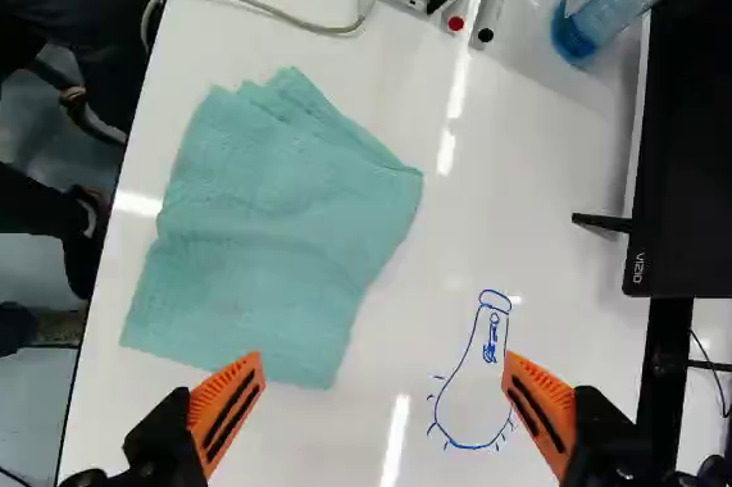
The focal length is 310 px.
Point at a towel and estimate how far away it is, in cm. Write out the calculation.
Location: (276, 227)
Edges: (165, 193), (385, 262)
Apparent size = √((385 - 165)² + (262 - 193)²) = 231 px
Physical size ≈ 17.9 cm
Depth = focal length × physical size / apparent size = 310 × 17.9 / 231 = 24.0 cm
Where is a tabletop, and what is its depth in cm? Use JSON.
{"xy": [327, 483], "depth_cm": 27.4}
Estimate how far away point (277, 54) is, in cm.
26.7
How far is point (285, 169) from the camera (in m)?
0.250
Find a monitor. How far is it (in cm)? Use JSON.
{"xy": [712, 139], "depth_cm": 27.7}
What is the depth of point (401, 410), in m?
0.297
